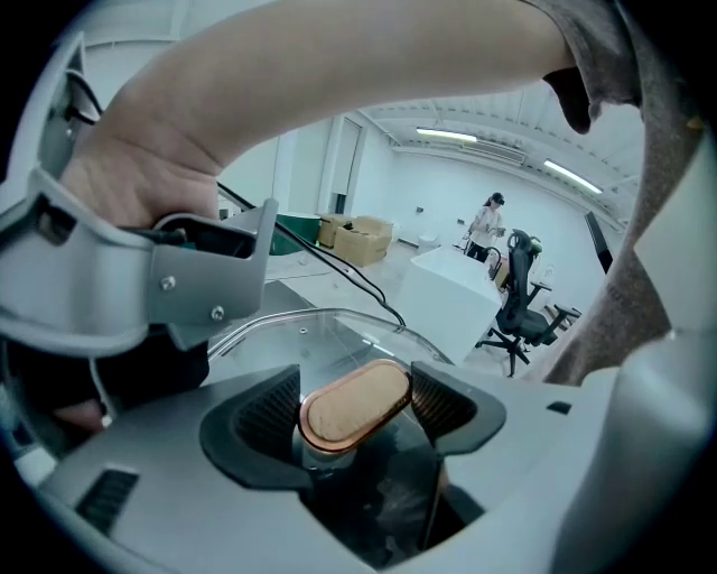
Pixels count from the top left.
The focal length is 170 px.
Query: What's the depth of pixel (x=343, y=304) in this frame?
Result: 159.5 cm.
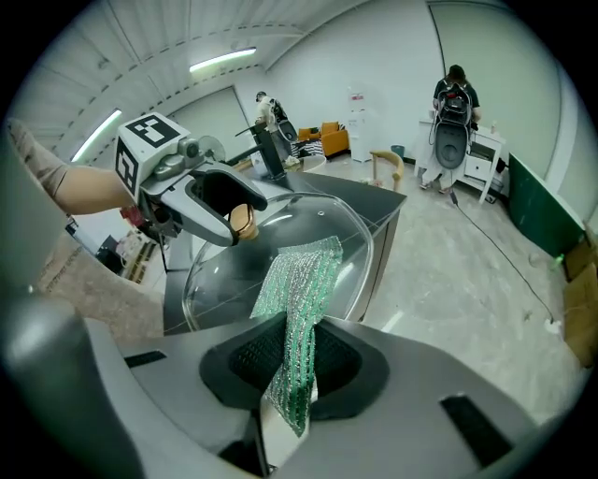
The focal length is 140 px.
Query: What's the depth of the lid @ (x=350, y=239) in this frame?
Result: 18.3 cm.
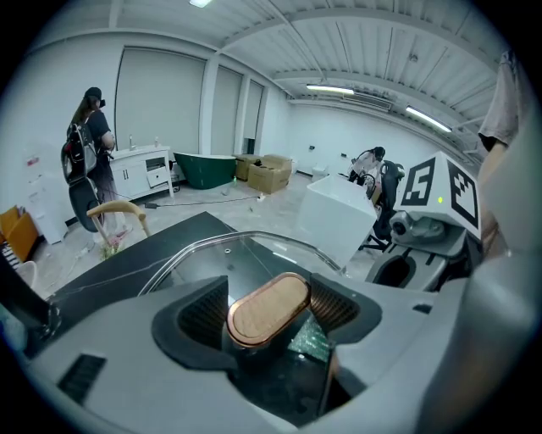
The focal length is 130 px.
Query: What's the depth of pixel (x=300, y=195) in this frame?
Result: 268.1 cm.
